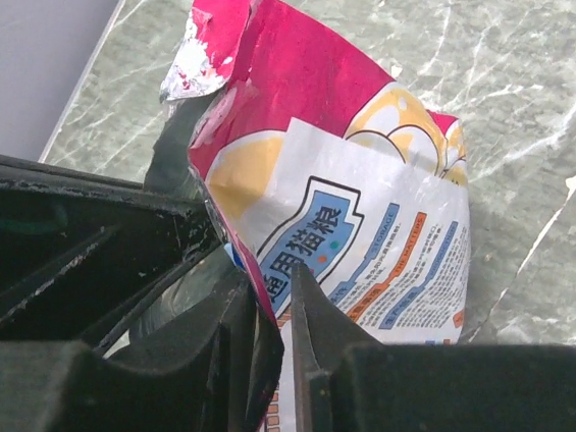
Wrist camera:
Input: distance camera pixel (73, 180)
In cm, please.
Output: It's roughly 11.4 cm from the lens.
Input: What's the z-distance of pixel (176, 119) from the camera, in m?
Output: Its depth is about 0.121 m.
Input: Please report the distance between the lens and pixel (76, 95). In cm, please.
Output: Around 53.2 cm.
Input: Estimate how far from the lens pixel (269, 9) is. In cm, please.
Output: That's 12.5 cm.
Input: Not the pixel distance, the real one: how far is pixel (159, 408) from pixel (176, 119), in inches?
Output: I'd say 3.5 in.
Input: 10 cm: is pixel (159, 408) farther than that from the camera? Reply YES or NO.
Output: NO
